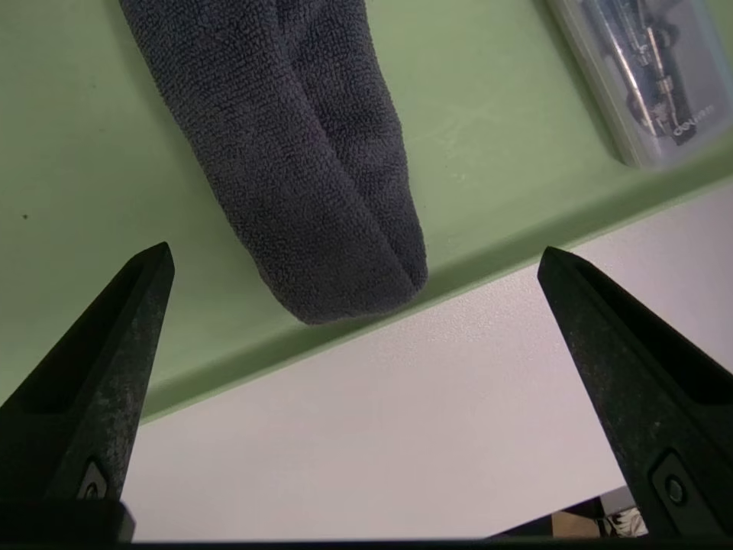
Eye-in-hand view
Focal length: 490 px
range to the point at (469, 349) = 0.21 m
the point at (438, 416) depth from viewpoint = 0.22 m
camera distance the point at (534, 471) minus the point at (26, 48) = 0.09 m
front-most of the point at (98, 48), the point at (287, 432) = the point at (98, 48)
